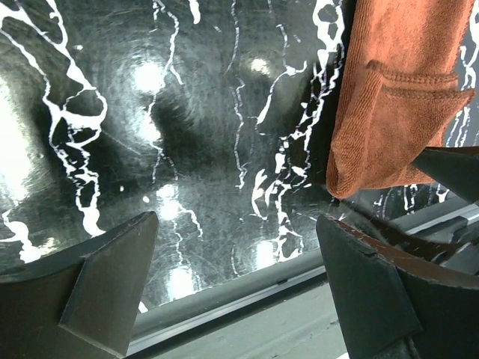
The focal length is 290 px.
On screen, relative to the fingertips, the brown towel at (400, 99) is higher.
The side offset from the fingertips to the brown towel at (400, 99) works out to 4.8 inches right.
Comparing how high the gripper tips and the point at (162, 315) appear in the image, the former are higher.
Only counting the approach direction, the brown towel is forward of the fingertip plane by 4.3 inches.
